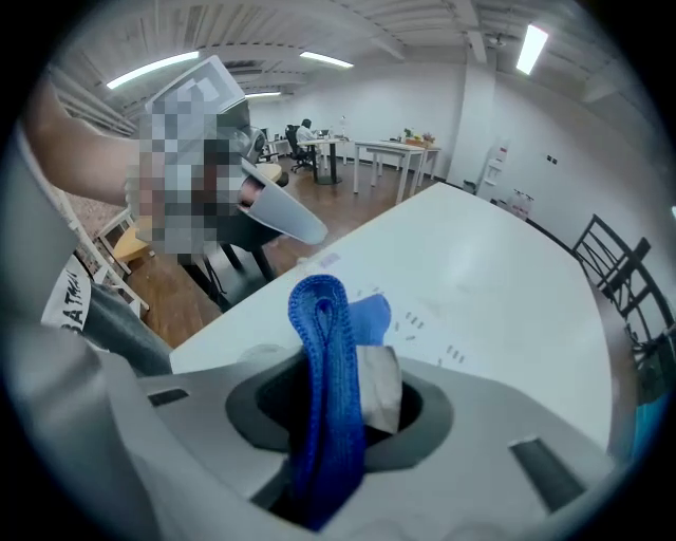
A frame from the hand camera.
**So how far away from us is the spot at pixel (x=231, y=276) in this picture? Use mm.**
The spot at pixel (x=231, y=276) sits about 1166 mm away.

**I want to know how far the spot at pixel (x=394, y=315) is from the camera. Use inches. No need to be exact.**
Roughly 6 in.

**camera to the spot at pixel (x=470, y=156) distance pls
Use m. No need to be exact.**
Somewhere near 2.06 m.

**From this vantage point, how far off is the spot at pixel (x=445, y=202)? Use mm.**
I'd estimate 356 mm.

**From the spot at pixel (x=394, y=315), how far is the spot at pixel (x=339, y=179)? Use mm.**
About 3211 mm apart.

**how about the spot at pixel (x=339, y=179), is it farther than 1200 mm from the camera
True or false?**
True

